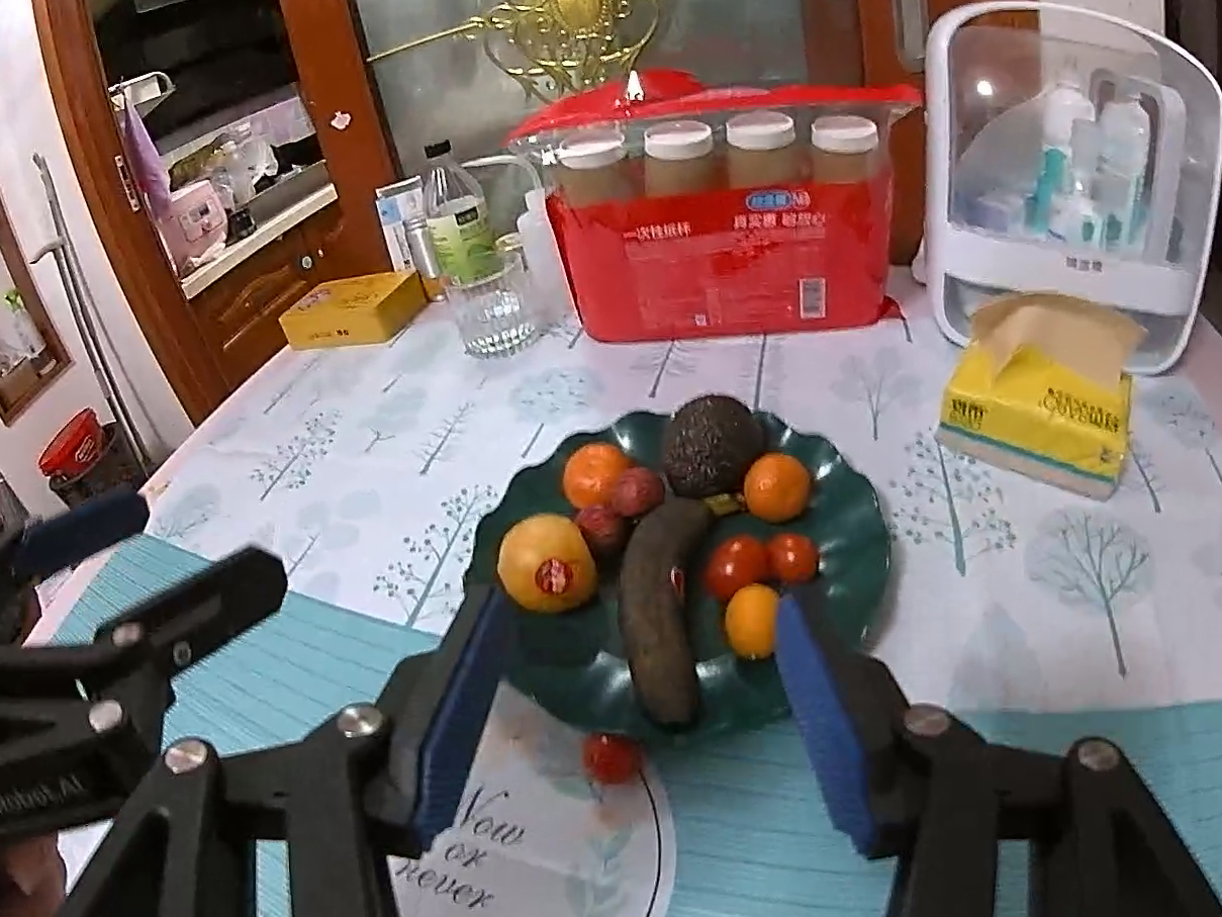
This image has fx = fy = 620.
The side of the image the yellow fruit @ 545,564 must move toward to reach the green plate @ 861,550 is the right.
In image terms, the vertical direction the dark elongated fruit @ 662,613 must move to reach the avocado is up.
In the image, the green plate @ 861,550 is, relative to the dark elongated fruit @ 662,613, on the right.
